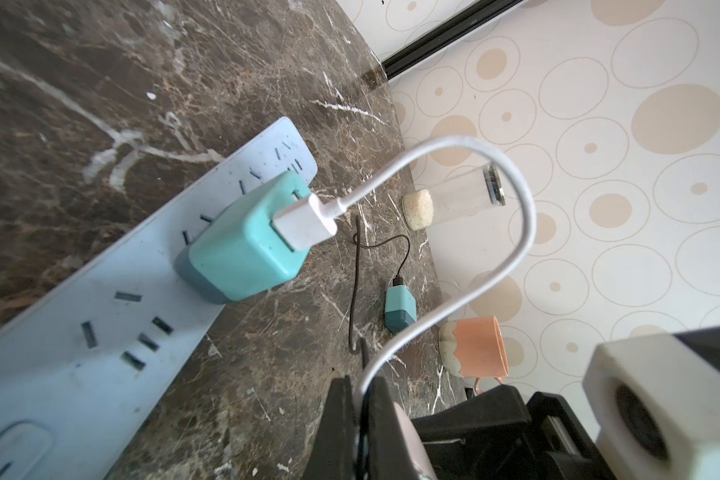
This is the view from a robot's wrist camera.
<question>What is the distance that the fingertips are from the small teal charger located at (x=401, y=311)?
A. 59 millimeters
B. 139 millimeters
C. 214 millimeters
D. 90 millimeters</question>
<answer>C</answer>
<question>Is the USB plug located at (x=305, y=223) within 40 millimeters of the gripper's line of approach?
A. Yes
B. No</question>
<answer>B</answer>
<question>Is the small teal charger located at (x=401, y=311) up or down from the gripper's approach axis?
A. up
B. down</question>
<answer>B</answer>
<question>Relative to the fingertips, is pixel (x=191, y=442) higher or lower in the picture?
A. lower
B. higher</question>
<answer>A</answer>
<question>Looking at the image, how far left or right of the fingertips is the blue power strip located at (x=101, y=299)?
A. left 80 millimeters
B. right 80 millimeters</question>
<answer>A</answer>
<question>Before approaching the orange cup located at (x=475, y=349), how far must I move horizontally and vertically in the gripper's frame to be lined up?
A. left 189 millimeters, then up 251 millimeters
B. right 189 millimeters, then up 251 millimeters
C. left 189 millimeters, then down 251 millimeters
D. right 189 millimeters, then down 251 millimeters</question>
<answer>D</answer>
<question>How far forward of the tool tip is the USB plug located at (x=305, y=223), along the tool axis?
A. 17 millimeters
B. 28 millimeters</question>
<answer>A</answer>
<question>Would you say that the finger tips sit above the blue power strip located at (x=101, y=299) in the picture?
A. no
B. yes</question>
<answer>A</answer>
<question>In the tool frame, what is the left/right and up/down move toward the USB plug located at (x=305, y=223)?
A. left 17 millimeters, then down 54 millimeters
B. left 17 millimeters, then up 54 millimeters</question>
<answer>B</answer>
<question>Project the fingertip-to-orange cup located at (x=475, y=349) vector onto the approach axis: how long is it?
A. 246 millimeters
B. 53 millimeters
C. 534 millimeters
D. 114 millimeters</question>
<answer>A</answer>
